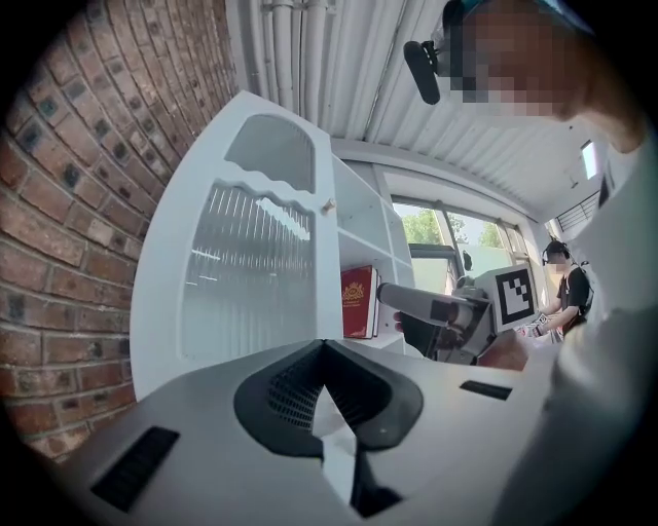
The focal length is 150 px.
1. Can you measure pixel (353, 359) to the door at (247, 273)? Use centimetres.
About 18.2 cm.
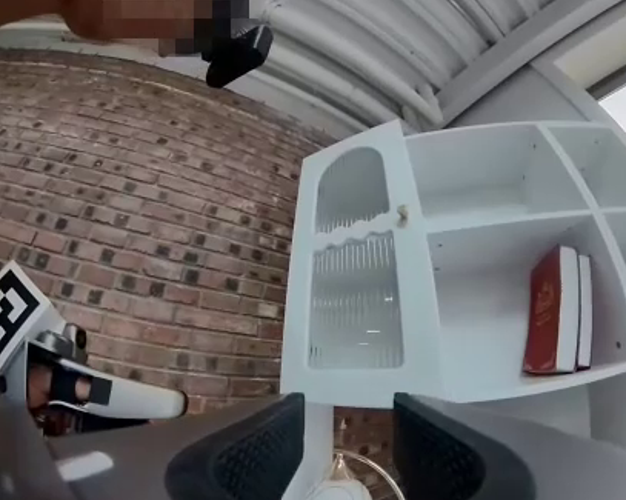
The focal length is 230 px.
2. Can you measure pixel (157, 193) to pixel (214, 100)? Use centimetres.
About 60.4 cm.
